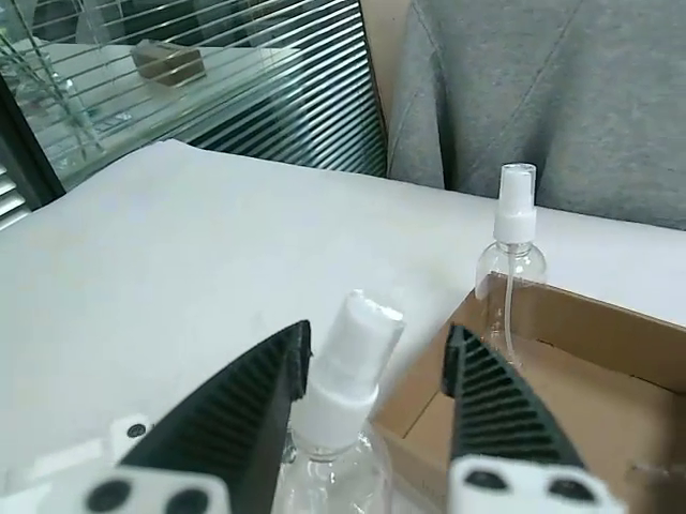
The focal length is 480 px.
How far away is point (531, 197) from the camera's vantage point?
25.2cm

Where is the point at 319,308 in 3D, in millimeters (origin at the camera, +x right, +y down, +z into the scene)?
(-29, 43, 404)

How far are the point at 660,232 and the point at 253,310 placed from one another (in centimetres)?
35.8

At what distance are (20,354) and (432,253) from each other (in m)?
0.36

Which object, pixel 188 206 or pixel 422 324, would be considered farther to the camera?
pixel 188 206

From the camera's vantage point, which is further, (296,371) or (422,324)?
(422,324)

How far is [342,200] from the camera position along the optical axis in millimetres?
529

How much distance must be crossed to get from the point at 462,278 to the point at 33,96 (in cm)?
57.2

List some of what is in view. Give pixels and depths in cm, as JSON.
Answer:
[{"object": "box floor", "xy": [599, 387], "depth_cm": 31.2}]

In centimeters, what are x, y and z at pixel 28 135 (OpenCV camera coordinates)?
(-37.8, -14.2, 56.2)

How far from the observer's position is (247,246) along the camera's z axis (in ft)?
1.60

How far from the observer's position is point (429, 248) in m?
0.45

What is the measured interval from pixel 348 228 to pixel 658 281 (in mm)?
270

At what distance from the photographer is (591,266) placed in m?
0.40

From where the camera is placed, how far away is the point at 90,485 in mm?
72

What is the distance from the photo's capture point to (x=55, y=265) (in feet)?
1.66

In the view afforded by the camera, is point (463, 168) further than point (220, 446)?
Yes

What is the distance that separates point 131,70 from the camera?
71.6 cm
